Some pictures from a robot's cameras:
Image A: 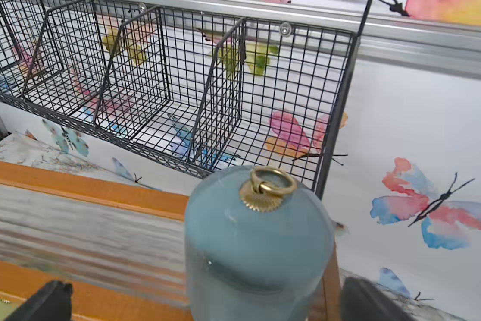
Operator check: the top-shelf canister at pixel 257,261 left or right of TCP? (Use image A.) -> Hmm, right.
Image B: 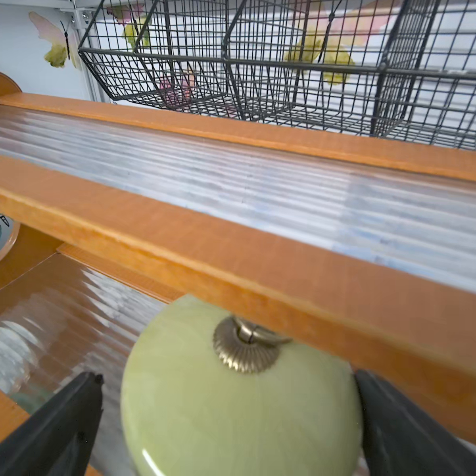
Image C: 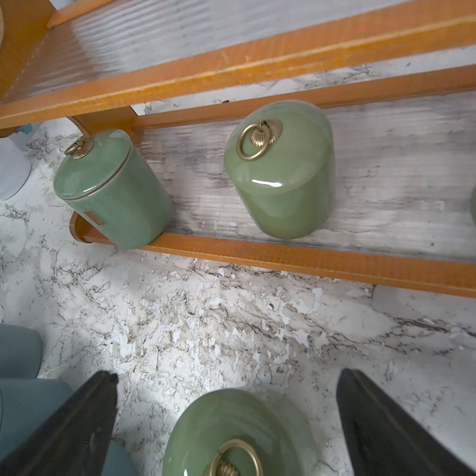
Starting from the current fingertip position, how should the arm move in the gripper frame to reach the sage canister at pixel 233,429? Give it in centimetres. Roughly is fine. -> Go 1 centimeter right, 4 centimeters down and 1 centimeter forward.
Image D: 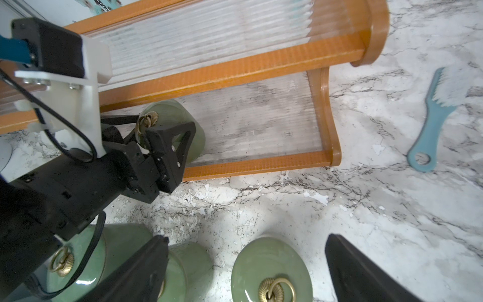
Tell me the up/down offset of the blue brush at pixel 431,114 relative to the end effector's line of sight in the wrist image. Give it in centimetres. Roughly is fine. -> I'd say 2 centimeters up.
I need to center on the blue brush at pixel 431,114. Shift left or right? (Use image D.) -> I'm going with right.
